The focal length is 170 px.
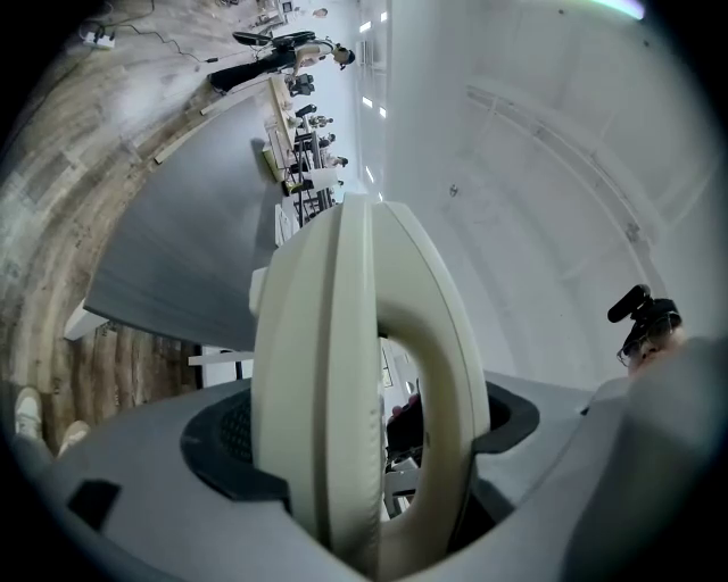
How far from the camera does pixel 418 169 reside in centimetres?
300.0

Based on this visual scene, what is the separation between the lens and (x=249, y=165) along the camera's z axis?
1.889ft

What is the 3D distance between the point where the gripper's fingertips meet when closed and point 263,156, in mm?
1132

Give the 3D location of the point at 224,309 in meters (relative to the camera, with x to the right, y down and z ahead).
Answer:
(-0.352, 0.053, 0.365)

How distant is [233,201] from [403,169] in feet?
11.460

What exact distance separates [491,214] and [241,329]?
352.3 centimetres

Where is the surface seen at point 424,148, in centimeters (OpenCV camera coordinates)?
(111.9, -258.6, 255.2)

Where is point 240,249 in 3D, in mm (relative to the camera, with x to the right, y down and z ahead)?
(-400, -127, 483)

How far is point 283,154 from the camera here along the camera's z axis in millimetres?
800

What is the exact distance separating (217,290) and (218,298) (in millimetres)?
20

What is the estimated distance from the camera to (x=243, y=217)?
521 mm

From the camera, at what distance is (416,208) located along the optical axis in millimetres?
3969

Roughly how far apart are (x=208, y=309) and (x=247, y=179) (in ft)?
1.874

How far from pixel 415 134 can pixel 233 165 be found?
3183mm

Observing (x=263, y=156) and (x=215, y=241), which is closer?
(x=215, y=241)

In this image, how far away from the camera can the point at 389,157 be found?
2722 mm

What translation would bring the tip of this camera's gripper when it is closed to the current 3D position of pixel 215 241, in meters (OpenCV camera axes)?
(-0.400, -0.178, 0.255)

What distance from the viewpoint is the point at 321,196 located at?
4.497 feet

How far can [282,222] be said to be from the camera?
91.6cm

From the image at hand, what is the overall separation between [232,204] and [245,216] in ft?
0.250

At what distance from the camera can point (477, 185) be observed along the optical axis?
2.479 meters

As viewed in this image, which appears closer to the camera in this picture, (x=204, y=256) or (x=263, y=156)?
(x=204, y=256)
